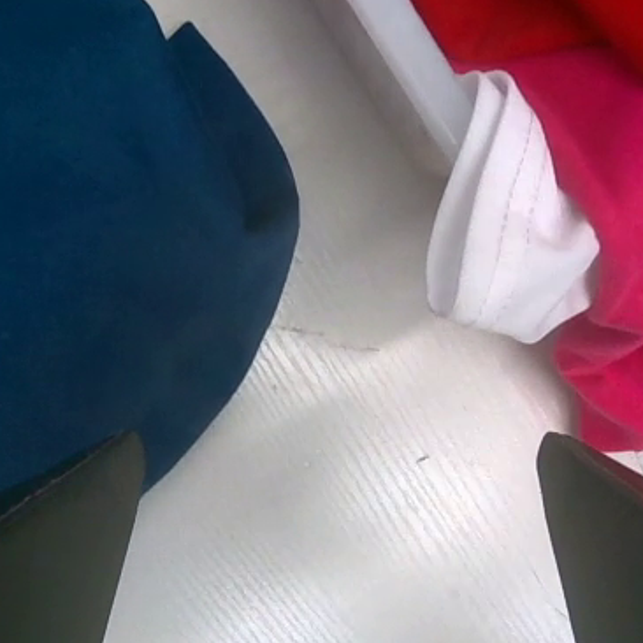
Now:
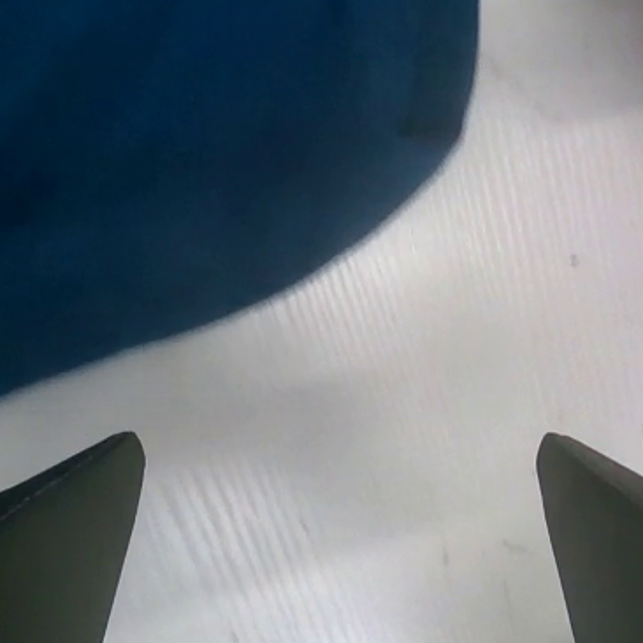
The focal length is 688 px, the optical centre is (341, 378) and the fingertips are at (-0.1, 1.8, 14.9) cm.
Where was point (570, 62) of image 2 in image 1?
[364, 295]
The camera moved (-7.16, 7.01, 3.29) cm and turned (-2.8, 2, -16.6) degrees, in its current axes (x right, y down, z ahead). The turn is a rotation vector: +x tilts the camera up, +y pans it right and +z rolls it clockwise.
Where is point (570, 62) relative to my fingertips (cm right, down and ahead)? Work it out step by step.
In image 1: (364, 295)
Lens distortion: small
With the camera's turn undone = (364, 295) rotated by (2.8, -2, 16.6) degrees = (368, 268)
Parallax in y = 268 − 62 = 206 px
Pixels from centre = 268 − 378 = -110 px
Depth = (focal length × move down − pixels from centre × move ahead) ÷ parallax = (688 × 7.01 − (-110) × 3.29) ÷ 206 = (4822.88 − (-361.9)) ÷ 206 = 5184.78 ÷ 206 = 25.2 cm
Right of the camera = (x − centre x) × depth ÷ focal length = (570 − 341) × 25.2 ÷ 688 = 8.4 cm
Down from the camera = (y − centre y) × depth ÷ focal length = (62 − 378) × 25.2 ÷ 688 = -11.6 cm
Offset = (right, down, depth) − fingertips = (8.4, -11.6, 25.2) − (-0.1, 1.8, 14.9) = (8.5, -13.4, 10.3) cm
If I closed now, would that point be between the fingertips? no
